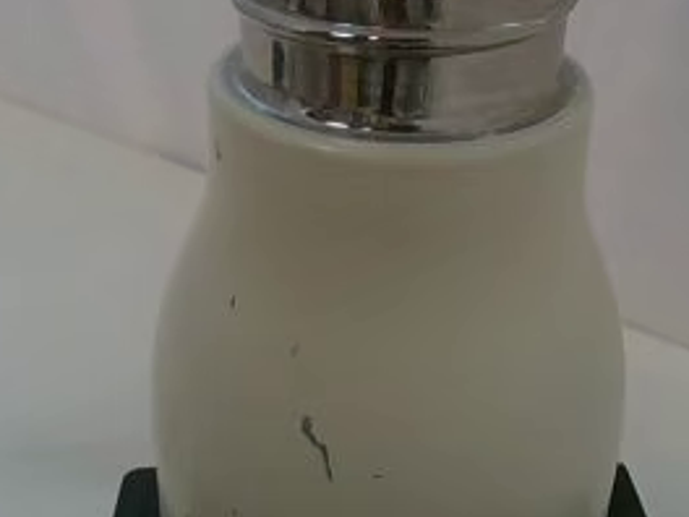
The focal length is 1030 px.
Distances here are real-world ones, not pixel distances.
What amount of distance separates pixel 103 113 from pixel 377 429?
1.641 feet

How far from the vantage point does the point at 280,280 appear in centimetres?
12.4

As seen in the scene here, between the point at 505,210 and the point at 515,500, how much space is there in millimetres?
39

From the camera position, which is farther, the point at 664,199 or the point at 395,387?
the point at 664,199

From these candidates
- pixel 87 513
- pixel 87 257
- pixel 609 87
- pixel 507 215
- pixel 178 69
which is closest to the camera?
pixel 507 215

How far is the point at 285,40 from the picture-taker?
11.5 cm

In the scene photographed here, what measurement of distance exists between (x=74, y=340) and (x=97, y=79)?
0.19 m

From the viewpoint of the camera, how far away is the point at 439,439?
0.13 m

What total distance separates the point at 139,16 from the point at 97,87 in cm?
6.3

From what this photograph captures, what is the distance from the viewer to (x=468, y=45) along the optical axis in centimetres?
11.2

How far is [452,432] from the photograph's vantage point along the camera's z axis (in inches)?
4.99

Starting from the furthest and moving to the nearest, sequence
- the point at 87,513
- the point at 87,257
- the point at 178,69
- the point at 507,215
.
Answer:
the point at 178,69, the point at 87,257, the point at 87,513, the point at 507,215

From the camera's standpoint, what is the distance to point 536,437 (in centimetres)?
13.2

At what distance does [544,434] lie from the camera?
0.13 metres

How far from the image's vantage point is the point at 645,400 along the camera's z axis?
43.8 centimetres

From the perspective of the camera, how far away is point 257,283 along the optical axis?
0.13m

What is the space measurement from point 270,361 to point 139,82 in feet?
1.52

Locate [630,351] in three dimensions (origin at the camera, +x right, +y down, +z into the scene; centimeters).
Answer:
(12.7, 4.1, 46.4)

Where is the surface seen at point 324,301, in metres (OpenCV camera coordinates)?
(-0.002, 0.005, 0.122)

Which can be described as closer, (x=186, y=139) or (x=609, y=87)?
(x=609, y=87)

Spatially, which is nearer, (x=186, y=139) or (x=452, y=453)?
(x=452, y=453)

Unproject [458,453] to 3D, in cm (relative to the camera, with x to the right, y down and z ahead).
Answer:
(1.4, 2.3, 12.8)

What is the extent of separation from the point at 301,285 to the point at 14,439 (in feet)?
1.02
